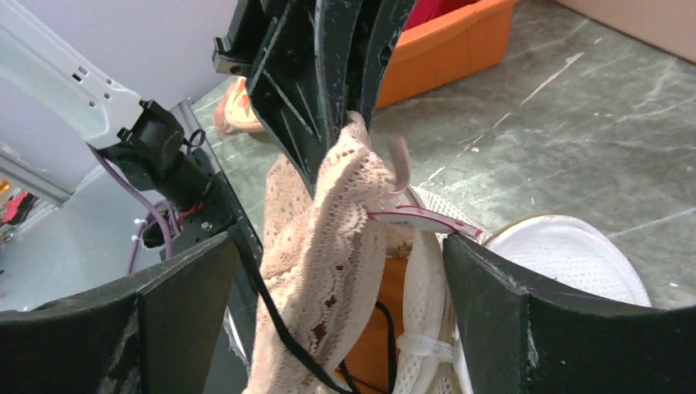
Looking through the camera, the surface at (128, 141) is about 15 inches away.
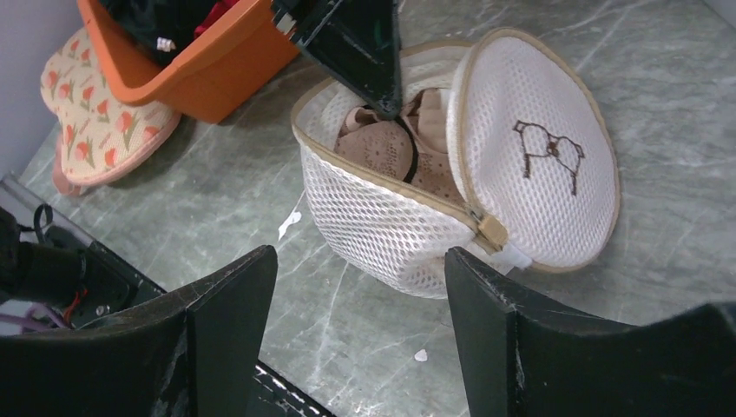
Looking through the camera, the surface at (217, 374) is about 4 inches away.
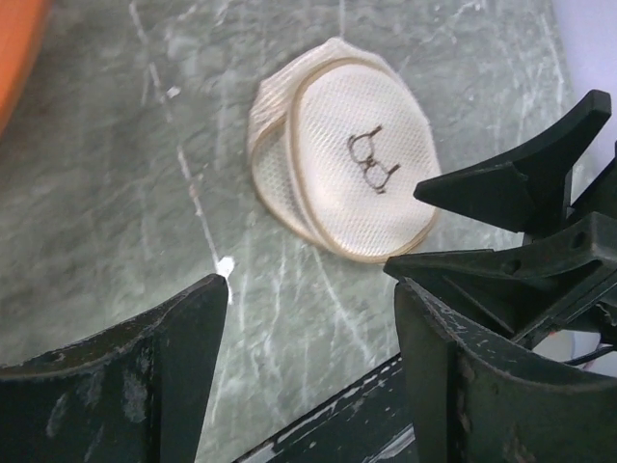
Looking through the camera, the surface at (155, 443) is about 3 inches away.
